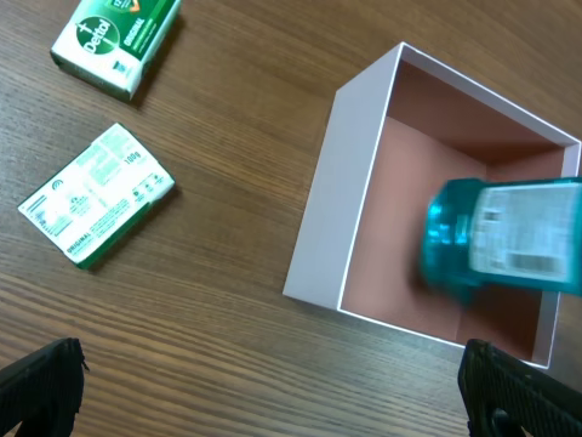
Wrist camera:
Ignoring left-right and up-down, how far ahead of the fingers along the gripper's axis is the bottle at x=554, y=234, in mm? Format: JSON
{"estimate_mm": 120}
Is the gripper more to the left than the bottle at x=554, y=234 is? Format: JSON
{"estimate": true}
